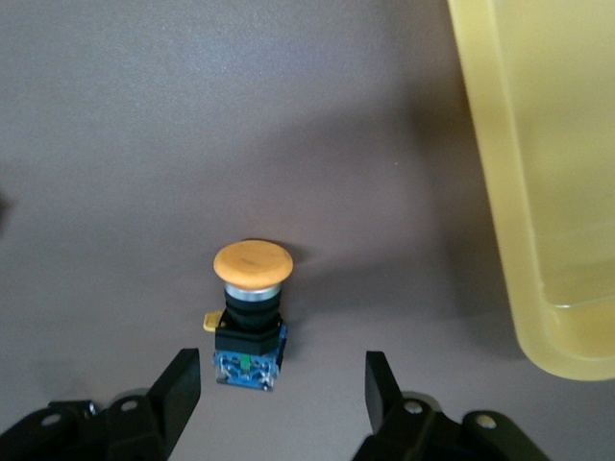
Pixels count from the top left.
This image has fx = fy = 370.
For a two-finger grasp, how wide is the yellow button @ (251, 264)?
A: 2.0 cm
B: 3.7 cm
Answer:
B: 3.7 cm
